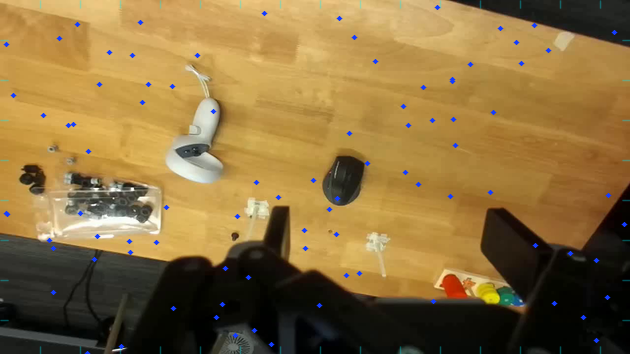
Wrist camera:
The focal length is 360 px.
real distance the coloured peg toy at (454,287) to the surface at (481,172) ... 26.2 centimetres.
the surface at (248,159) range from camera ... 66.4 centimetres.
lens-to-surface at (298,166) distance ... 66.9 centimetres.
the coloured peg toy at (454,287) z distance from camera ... 76.5 centimetres.
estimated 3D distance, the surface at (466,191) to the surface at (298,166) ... 32.2 centimetres.
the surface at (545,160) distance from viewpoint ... 65.4 centimetres.
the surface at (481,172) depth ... 66.7 centimetres.
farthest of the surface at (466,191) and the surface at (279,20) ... The surface at (466,191).
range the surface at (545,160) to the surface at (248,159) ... 54.1 centimetres.
